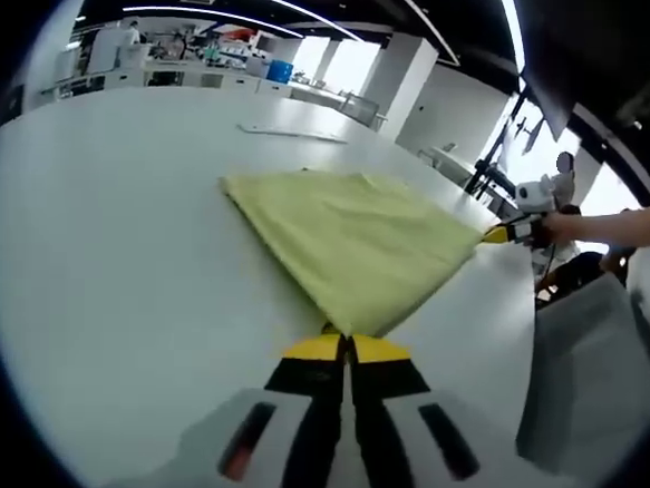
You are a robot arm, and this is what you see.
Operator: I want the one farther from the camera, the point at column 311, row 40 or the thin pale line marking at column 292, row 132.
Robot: The point at column 311, row 40
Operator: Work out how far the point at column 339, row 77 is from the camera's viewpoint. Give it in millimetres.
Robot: 4923 mm
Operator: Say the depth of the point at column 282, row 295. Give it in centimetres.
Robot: 15.9 cm
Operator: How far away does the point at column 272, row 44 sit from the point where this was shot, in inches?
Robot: 150.3 in
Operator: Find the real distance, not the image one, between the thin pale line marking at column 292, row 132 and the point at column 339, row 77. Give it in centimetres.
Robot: 598.8 cm
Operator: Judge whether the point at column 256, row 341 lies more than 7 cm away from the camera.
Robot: Yes
